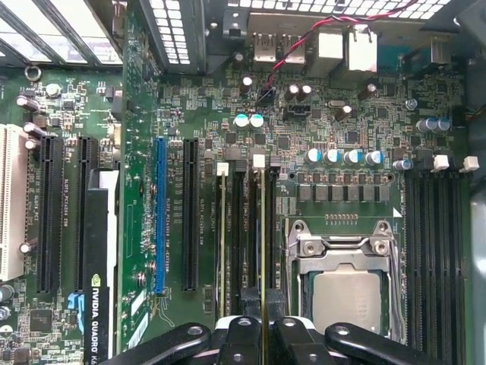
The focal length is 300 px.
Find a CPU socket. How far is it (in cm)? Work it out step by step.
Location: (345, 297)
Edge pixels: (287, 280), (399, 281)
Size in pixels = √((399 - 287)² + (281 - 280)²) = 112 px
Real size ≈ 7.3 cm
Depth = focal length × real size / size in pixels = 300 × 7.3 / 112 = 19.6 cm
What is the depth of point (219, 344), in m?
0.090
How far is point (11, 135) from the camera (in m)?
0.164
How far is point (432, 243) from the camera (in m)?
0.197
